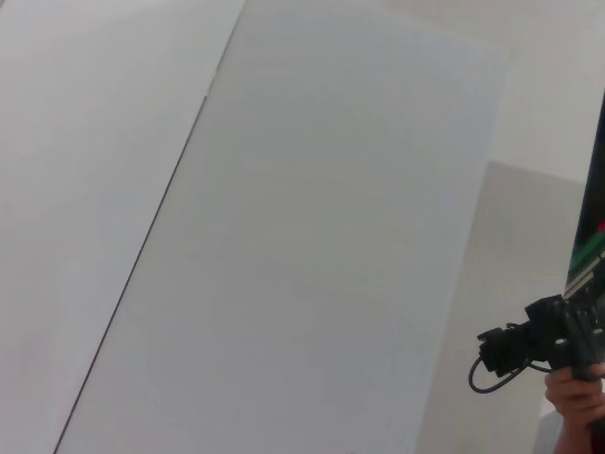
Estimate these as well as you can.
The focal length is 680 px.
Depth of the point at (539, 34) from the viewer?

About 225 cm.

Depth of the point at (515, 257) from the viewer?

About 201 cm.

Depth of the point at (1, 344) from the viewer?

About 62 cm.

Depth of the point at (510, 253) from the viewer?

About 201 cm.

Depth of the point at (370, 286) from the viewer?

About 86 cm.

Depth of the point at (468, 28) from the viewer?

About 223 cm.

